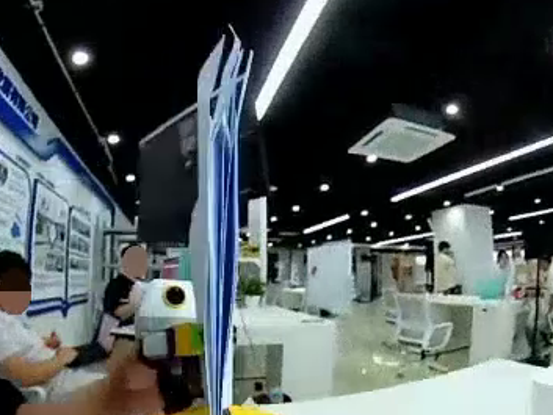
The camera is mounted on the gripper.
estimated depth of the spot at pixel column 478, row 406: 21.8 inches
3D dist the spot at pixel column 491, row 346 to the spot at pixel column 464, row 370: 109.9 inches
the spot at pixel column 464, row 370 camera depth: 33.1 inches
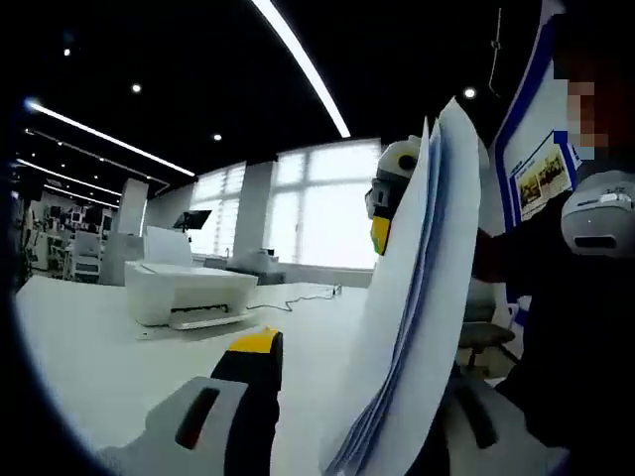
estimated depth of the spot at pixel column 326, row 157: 117.8 inches
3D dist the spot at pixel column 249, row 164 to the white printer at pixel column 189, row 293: 138.5 inches
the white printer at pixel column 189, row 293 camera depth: 18.2 inches
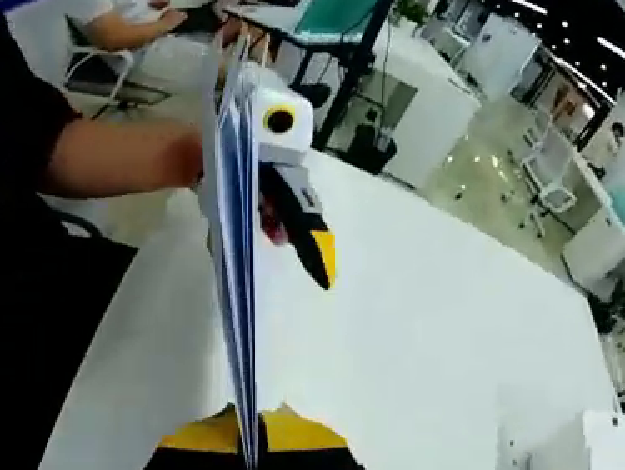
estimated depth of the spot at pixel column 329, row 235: 10.9 inches
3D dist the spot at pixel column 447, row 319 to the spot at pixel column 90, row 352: 19.6 inches
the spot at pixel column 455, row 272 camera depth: 24.0 inches
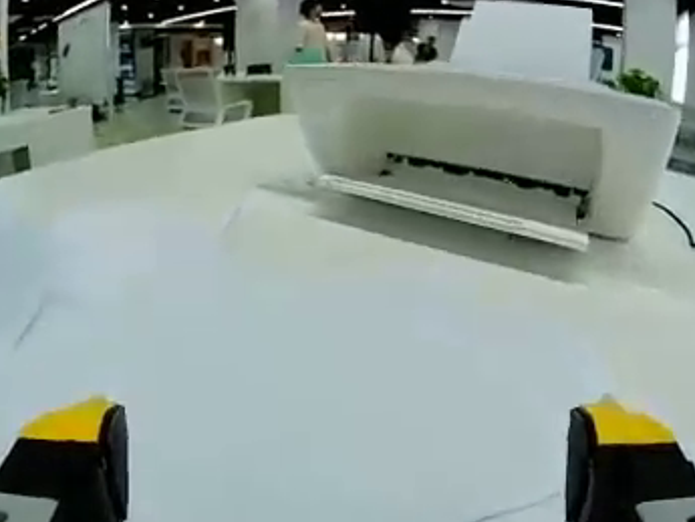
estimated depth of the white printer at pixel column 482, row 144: 16.6 inches
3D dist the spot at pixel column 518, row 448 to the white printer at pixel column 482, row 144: 13.3 inches
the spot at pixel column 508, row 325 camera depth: 9.8 inches
